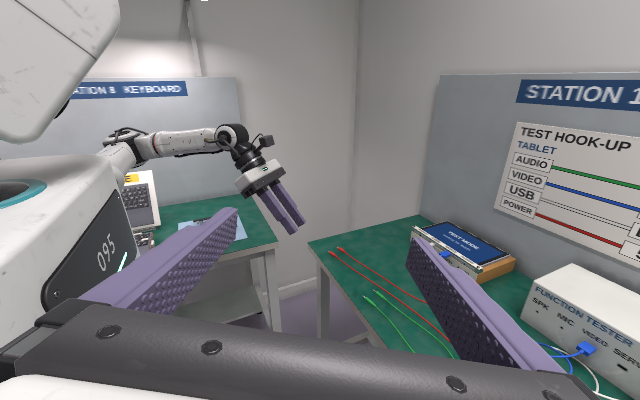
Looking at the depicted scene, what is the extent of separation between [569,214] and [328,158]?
1.116 metres

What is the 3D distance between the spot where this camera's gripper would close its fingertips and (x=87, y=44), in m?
0.253

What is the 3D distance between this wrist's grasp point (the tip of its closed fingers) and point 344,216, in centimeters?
162.8

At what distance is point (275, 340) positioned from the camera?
0.070 meters

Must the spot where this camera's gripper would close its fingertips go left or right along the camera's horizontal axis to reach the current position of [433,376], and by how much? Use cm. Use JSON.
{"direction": "right", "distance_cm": 2.5}

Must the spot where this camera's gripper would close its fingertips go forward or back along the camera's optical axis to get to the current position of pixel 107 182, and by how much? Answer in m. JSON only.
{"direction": "forward", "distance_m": 0.115}

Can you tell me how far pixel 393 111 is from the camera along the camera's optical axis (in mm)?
1278

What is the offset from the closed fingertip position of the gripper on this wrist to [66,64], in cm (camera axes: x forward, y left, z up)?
(1.8, 20.8, 13.8)

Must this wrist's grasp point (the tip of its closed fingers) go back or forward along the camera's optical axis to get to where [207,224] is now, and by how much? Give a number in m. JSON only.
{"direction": "back", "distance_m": 0.044}

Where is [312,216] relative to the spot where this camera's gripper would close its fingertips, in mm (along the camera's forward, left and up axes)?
(1511, 49, -74)

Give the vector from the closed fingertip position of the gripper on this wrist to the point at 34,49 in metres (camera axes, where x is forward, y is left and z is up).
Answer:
(0.003, 0.218, 0.142)

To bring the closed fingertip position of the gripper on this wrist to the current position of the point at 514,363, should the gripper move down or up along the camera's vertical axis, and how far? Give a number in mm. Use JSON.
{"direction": "down", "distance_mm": 27}

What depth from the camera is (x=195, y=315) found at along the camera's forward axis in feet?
4.692

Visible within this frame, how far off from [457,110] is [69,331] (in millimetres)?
1092

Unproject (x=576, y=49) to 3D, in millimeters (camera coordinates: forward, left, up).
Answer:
(656, -608, 357)

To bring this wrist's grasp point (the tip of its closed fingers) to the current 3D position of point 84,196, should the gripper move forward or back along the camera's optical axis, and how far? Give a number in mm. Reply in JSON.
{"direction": "forward", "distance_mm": 53}

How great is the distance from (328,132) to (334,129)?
40 millimetres

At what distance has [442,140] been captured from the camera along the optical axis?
1.035 metres

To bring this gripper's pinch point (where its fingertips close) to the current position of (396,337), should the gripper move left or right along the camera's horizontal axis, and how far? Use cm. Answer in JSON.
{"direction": "right", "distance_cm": 17.5}

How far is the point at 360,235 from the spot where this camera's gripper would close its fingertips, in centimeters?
87.4
